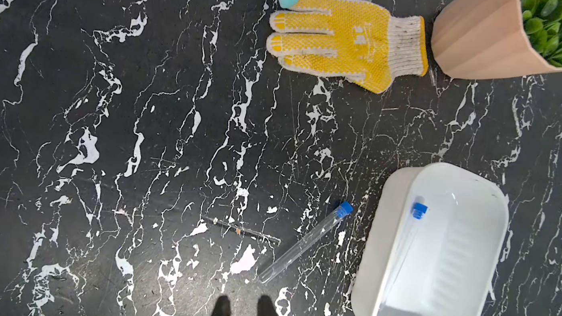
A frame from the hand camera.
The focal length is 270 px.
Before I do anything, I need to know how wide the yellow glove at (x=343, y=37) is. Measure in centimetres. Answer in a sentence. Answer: It measures about 10.3 centimetres.
